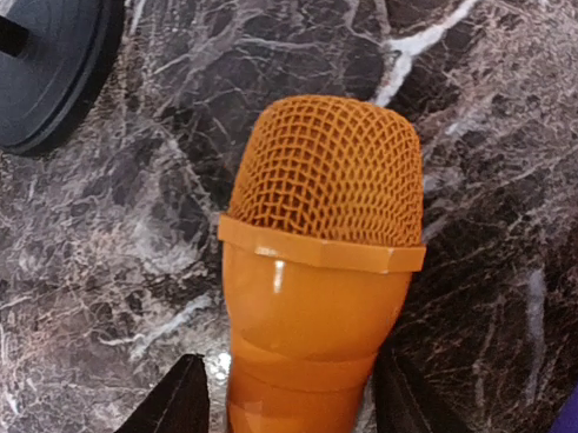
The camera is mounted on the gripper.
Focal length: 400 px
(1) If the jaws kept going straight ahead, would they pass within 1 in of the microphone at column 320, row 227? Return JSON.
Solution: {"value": false}
